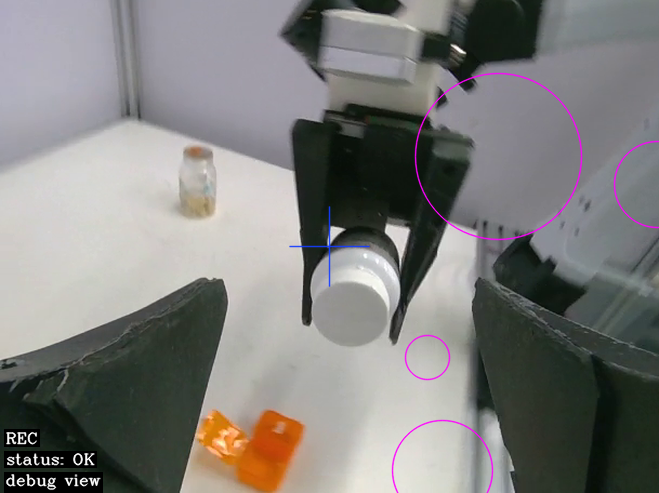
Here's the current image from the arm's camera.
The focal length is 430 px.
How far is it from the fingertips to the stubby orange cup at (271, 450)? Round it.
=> 26 centimetres from the fingertips.
